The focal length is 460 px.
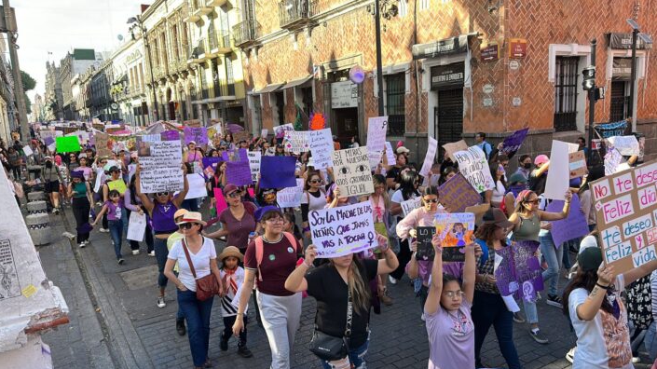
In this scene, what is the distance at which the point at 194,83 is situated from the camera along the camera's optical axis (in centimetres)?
4018

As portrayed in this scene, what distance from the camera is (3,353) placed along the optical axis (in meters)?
2.42

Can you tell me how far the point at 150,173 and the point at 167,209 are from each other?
677 millimetres

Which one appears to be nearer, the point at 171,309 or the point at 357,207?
the point at 357,207

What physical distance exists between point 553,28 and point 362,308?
12.8 m

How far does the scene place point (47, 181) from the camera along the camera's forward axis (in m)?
12.8

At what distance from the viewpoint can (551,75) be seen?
13379 millimetres

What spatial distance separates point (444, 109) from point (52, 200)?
12.1m

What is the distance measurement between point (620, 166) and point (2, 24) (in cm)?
1691

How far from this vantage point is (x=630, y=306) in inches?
154

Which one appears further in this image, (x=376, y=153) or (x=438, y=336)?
(x=376, y=153)

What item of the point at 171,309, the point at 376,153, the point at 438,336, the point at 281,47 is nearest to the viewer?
the point at 438,336

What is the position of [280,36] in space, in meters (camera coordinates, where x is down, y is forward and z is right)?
(-8.01, 25.00, -2.63)

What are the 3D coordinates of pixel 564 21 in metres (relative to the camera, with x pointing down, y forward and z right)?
(-4.71, 13.37, 6.83)

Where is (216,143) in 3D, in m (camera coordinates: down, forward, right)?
(-1.52, 17.31, -4.20)

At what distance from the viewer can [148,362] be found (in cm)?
479

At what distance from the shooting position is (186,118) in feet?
141

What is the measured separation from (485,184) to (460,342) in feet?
12.4

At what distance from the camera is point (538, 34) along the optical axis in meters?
13.0

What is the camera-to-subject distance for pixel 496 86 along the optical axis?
12.9 meters

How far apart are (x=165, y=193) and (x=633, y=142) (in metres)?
7.45

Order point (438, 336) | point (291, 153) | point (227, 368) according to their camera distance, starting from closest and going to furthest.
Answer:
1. point (438, 336)
2. point (227, 368)
3. point (291, 153)

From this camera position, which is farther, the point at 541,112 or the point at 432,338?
the point at 541,112
